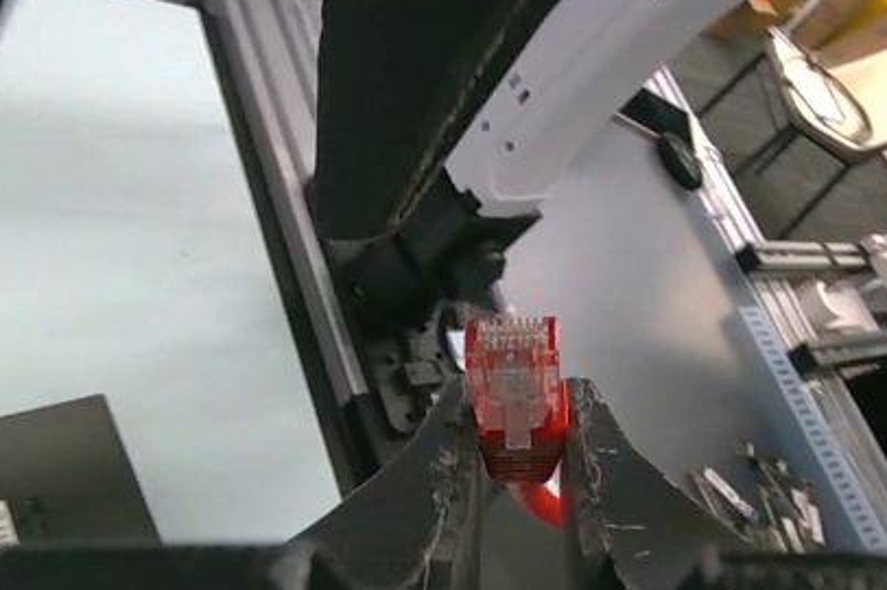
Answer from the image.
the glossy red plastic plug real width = 1.3cm
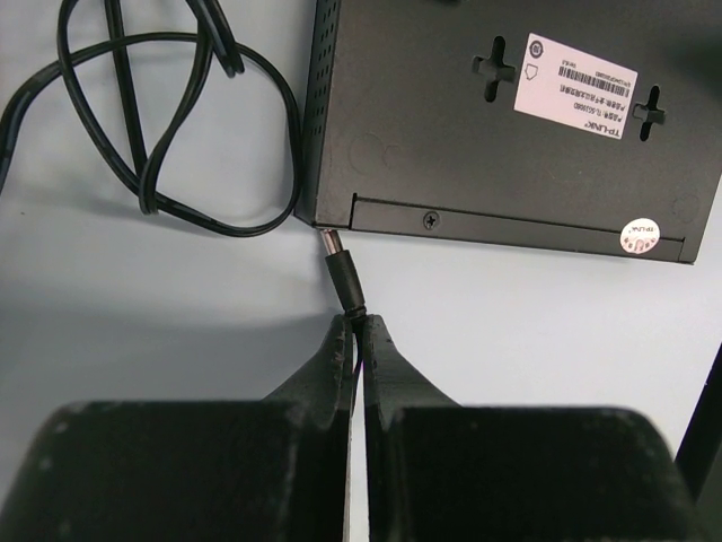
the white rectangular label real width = 2.1cm
